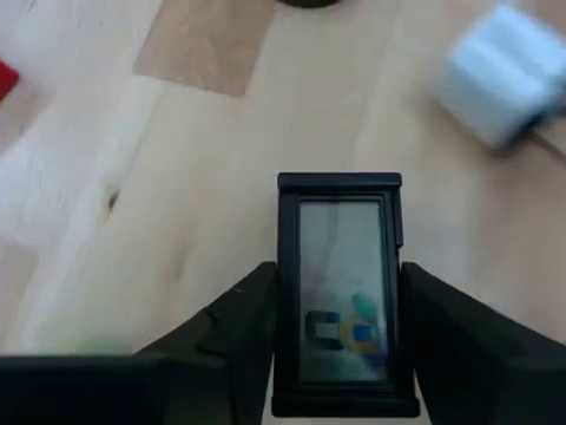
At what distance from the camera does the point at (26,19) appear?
Maybe 16.3 cm.

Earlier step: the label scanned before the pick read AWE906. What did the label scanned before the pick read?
AWE906

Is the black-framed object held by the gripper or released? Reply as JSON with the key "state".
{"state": "held"}

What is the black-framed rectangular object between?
The two gripper fingers

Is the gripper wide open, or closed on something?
The gripper is closed on a black-framed rectangular object.

